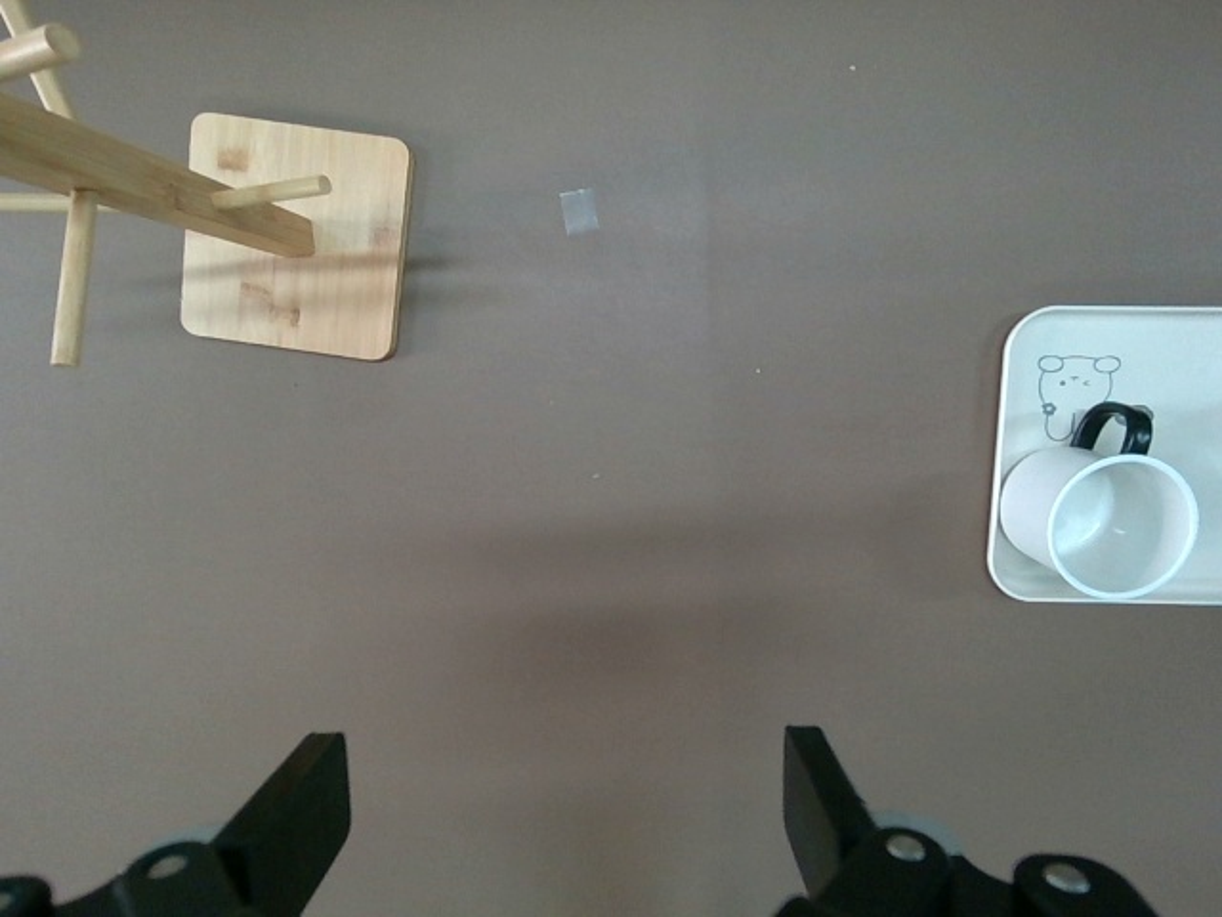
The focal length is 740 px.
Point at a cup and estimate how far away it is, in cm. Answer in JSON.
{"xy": [1110, 520], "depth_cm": 55.3}
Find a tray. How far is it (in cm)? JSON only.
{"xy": [1075, 358], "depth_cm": 53.8}
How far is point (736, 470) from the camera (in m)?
0.56
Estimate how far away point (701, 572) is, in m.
0.57
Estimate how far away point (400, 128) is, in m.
0.53
